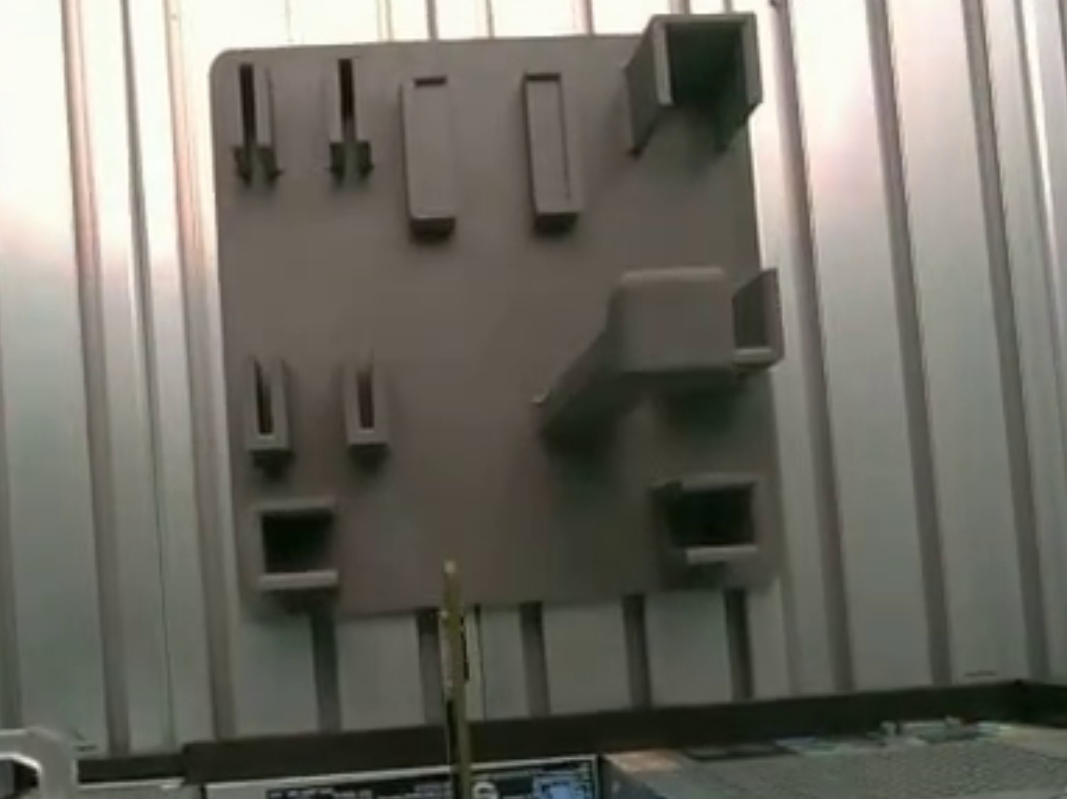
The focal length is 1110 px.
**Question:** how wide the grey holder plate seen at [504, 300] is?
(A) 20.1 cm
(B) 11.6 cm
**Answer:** (A) 20.1 cm

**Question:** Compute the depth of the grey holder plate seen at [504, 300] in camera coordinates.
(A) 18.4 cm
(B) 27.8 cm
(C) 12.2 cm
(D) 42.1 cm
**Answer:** (D) 42.1 cm

